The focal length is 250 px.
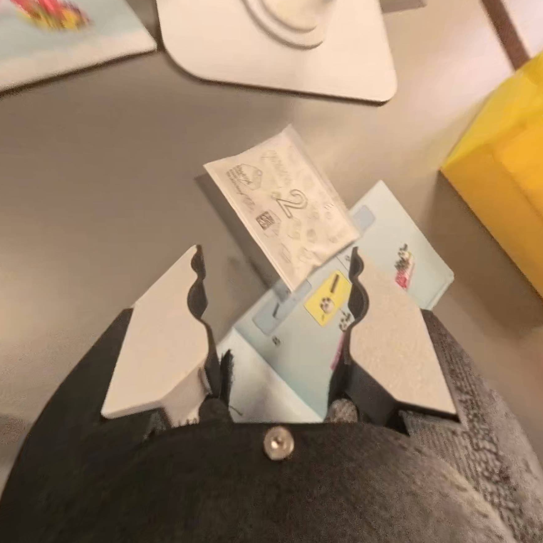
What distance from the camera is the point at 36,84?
0.16 meters

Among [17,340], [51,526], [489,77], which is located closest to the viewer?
[51,526]

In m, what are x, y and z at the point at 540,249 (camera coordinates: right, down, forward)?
(0.290, -0.023, 0.255)

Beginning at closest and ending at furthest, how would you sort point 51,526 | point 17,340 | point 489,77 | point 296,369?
point 51,526
point 17,340
point 296,369
point 489,77

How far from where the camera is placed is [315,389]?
19.0 centimetres

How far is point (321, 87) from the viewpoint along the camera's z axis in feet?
0.76

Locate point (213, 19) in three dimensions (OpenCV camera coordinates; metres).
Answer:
(-0.046, -0.203, 0.205)

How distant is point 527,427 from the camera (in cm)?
26.3

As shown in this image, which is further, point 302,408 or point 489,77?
point 489,77

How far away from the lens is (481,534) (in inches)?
1.49

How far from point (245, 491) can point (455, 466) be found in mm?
42

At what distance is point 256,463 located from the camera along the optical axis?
0.05 metres

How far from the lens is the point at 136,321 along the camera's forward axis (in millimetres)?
85

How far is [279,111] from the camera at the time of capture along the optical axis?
0.22 m

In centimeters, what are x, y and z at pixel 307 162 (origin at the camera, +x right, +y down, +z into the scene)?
(3.2, -9.3, 21.2)

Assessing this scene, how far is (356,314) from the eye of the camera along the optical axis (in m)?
0.10

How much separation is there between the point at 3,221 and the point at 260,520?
0.644ft

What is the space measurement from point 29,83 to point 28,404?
0.622 feet

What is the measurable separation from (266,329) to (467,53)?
44.0 centimetres

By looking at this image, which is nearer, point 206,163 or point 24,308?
point 24,308

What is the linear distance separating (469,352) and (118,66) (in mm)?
393

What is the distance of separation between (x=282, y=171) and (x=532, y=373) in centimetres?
36.6
